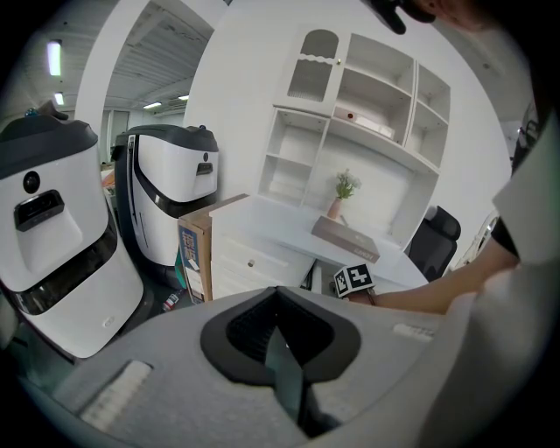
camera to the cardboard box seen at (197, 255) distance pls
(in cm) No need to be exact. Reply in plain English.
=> I'd say 53 centimeters.
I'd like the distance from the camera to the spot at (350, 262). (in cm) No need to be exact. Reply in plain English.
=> Looks like 40 centimeters.
